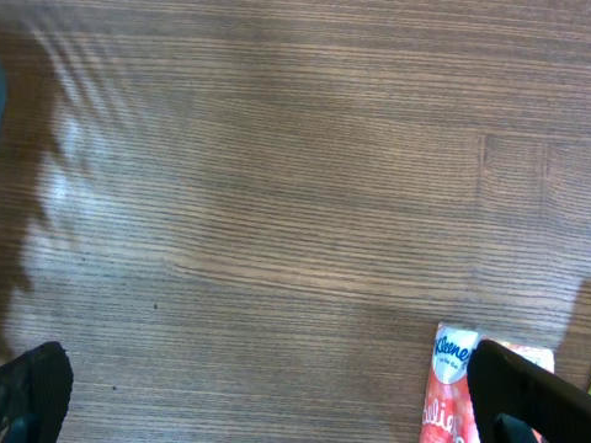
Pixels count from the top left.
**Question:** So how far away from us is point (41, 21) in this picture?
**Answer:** 8.7in, roughly.

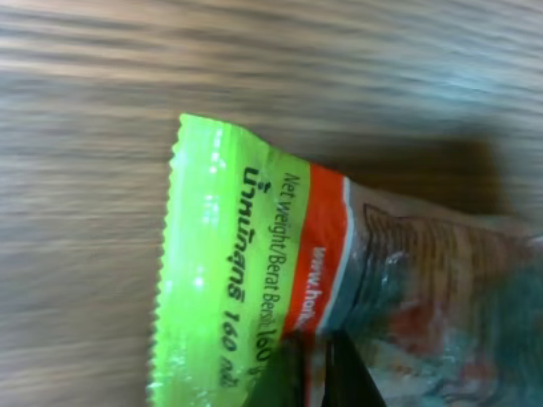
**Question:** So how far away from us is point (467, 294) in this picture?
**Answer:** 3.8in, roughly.

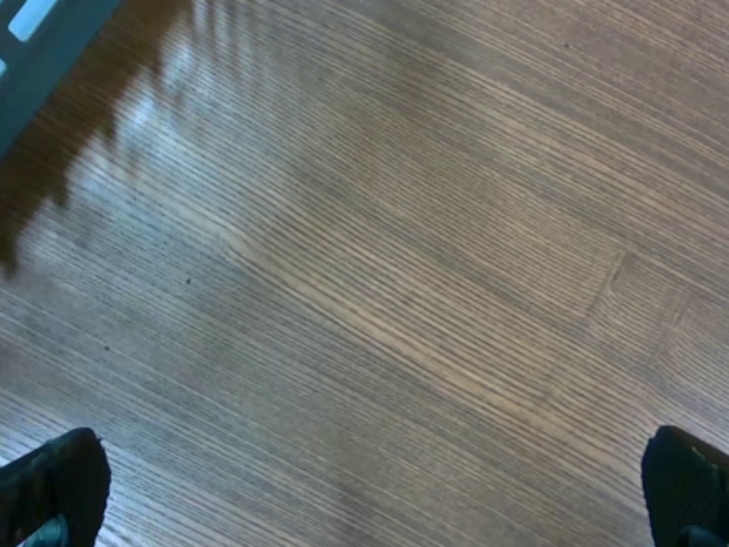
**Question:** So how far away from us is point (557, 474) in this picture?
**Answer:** 9.4in, roughly.

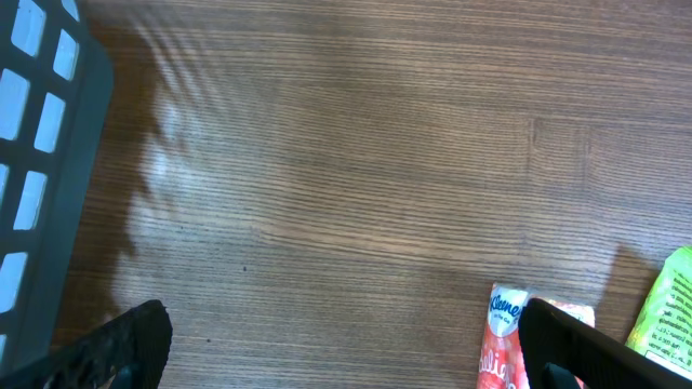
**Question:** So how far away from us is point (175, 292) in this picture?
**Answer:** 8.0in, roughly.

